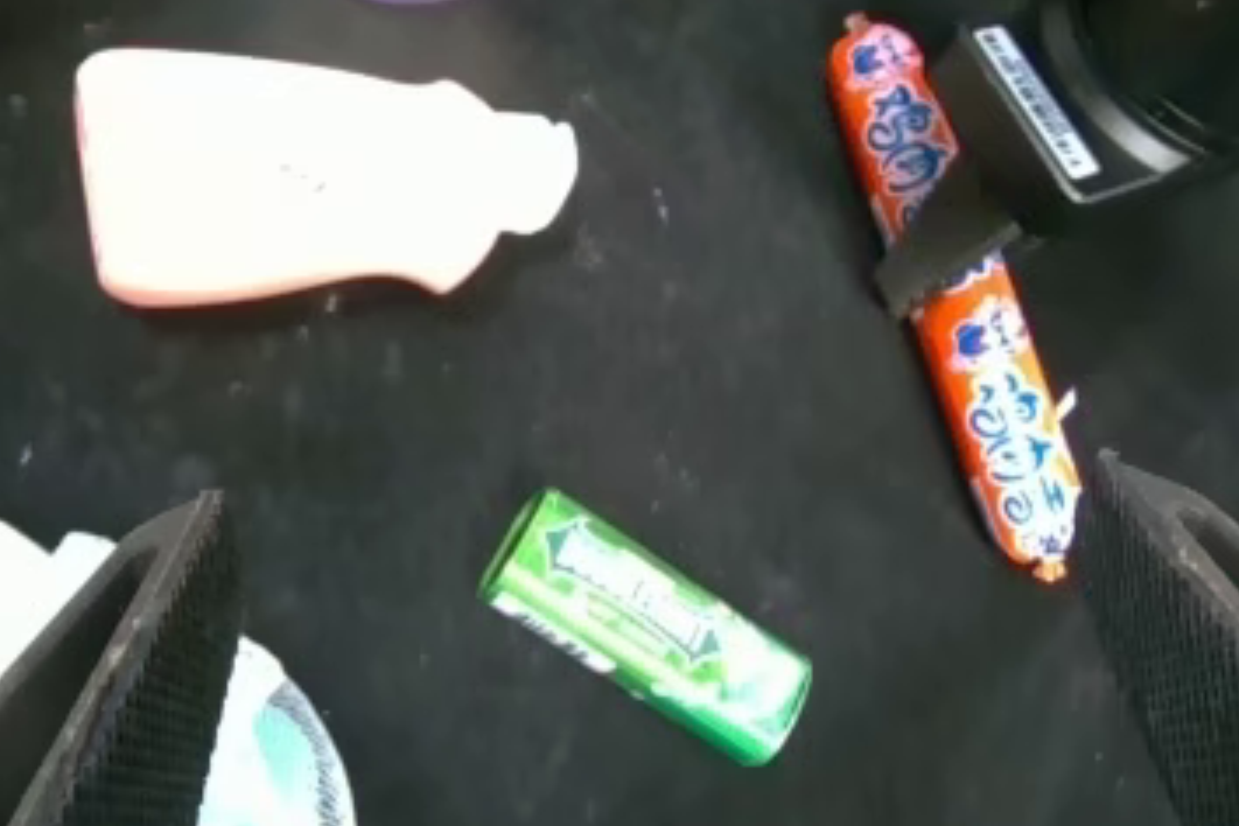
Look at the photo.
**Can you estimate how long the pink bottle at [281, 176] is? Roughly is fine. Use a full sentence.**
Taking its longest dimension, the pink bottle at [281, 176] measures about 0.11 metres.

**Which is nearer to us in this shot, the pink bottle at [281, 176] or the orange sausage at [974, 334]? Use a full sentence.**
For the pink bottle at [281, 176] versus the orange sausage at [974, 334], closer to the camera is the pink bottle.

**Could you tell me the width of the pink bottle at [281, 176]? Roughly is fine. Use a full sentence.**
Side to side, the width of the pink bottle at [281, 176] is about 0.05 metres.

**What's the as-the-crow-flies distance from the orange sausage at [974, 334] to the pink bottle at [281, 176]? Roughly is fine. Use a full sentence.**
Going straight from the orange sausage at [974, 334] to the pink bottle at [281, 176] covers 0.20 metres.

